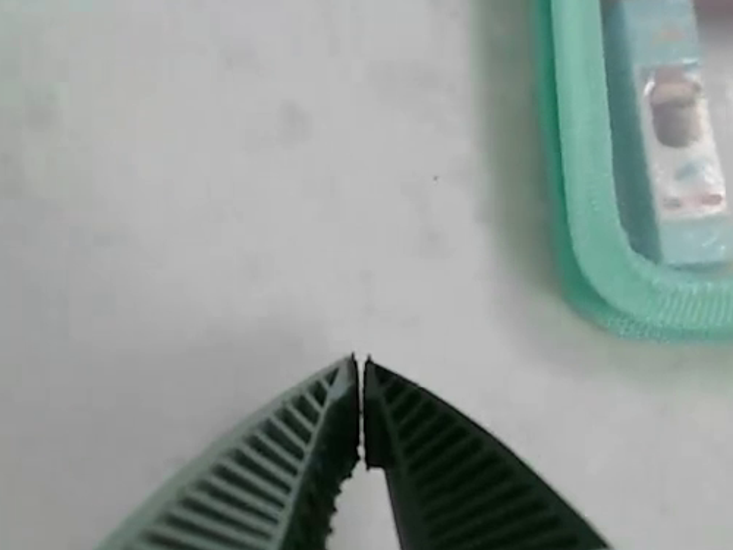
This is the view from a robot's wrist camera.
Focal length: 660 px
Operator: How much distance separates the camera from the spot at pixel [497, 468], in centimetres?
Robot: 10.1
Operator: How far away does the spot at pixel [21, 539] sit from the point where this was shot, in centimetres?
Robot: 17.6
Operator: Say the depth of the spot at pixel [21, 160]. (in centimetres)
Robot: 18.9
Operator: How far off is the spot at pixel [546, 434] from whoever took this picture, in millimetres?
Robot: 183
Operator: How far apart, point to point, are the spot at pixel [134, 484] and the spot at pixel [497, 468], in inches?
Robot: 4.5
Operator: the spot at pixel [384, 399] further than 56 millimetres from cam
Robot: yes
